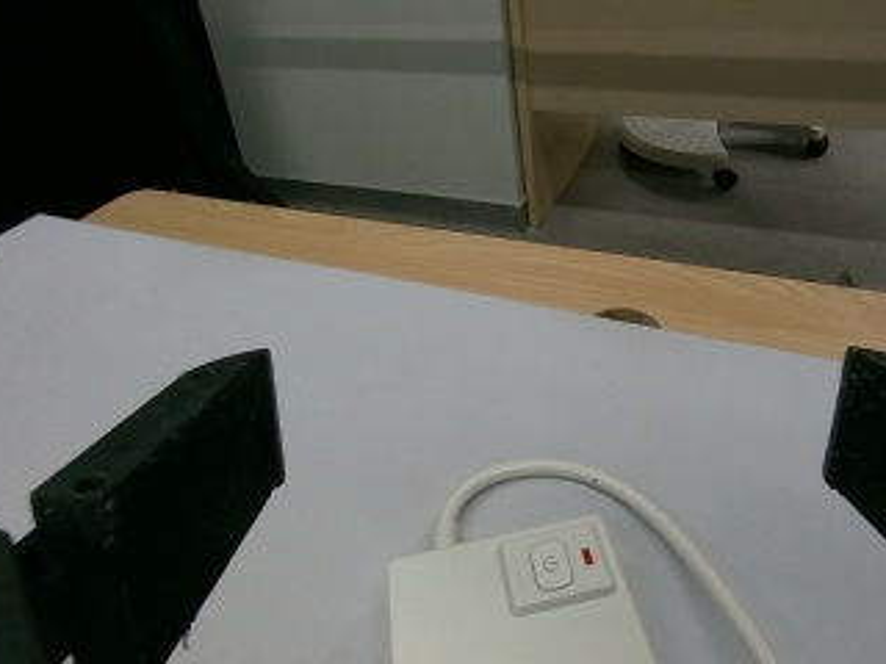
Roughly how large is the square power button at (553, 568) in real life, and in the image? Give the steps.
Physical size: about 4.0 cm
Edges: (503, 580), (611, 555)
Apparent size = sqrt((611 - 503)^2 + (580 - 555)^2) = 111 px
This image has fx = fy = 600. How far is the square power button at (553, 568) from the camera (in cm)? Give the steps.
Distance = focal length * physical size / apparent size = 600 * 4.0 / 111 = 21.6 cm
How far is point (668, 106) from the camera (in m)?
1.292
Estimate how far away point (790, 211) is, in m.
1.566
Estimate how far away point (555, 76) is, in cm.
133.7
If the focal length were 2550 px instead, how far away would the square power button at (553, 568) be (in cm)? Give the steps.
Distance = focal length * physical size / apparent size = 2550 * 4.0 / 111 = 91.9 cm
